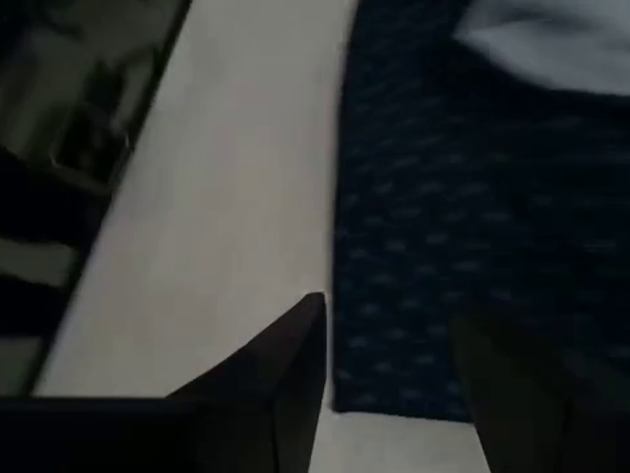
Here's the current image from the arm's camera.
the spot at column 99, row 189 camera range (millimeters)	316
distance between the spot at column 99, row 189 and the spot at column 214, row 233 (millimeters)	107
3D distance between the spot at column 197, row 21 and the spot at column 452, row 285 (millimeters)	306
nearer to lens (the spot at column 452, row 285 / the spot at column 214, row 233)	spot at column 452, row 285
